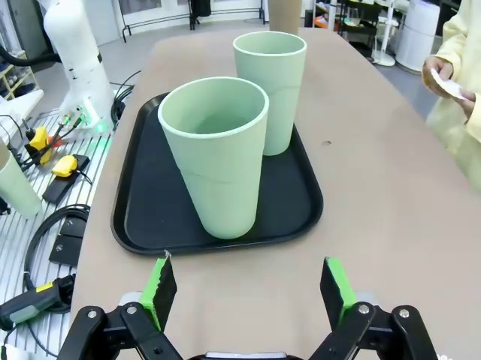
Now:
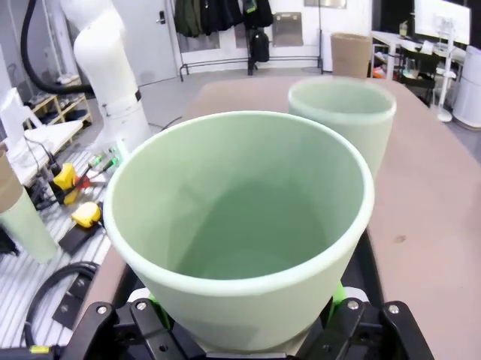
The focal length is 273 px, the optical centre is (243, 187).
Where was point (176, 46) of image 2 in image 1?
[118, 8]
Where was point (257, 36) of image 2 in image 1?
out of view
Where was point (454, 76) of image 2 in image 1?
[396, 24]
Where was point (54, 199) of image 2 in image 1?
[30, 161]
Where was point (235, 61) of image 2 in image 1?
[177, 18]
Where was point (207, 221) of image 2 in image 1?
[189, 116]
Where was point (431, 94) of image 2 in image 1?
[373, 41]
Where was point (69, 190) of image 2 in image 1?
[44, 149]
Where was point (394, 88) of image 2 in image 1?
[326, 35]
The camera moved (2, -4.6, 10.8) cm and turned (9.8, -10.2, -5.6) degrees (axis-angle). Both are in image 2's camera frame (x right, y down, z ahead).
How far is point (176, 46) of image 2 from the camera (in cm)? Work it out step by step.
Match in image 1: (118, 8)
Lens distortion: too large to triangulate
Depth ≈ 357.5 cm
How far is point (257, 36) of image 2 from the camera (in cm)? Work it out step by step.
Match in image 1: out of view, so can't triangulate
Depth ≈ 324.8 cm
